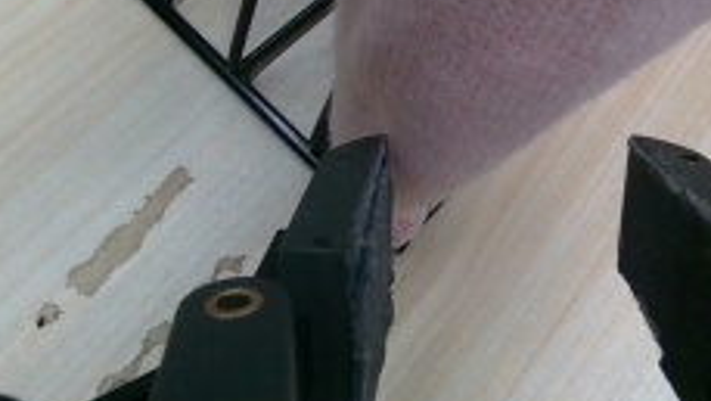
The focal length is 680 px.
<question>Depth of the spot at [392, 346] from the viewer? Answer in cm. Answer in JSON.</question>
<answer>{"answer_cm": 18}</answer>
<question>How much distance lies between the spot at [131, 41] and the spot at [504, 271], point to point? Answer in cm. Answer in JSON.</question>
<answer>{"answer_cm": 12}</answer>
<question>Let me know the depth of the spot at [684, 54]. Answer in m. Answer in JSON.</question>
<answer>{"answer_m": 0.19}</answer>
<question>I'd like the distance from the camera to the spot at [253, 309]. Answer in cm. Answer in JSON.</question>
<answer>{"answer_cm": 7}</answer>
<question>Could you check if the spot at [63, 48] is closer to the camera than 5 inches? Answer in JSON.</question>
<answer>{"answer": false}</answer>
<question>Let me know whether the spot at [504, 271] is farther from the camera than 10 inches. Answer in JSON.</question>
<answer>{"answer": false}</answer>
